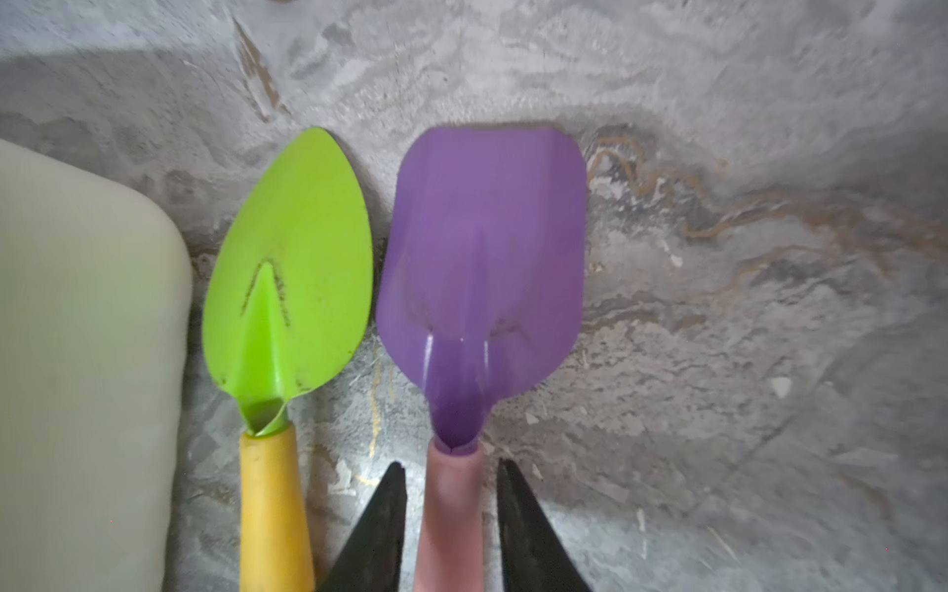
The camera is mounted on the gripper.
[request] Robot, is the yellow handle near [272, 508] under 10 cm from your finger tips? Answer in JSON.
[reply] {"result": true}
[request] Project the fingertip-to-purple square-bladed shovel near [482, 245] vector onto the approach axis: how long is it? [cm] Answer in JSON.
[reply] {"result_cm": 3.4}
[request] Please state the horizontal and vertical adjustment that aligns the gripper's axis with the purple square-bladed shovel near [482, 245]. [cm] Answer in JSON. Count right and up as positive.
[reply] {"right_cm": 0.7, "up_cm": 5.5}
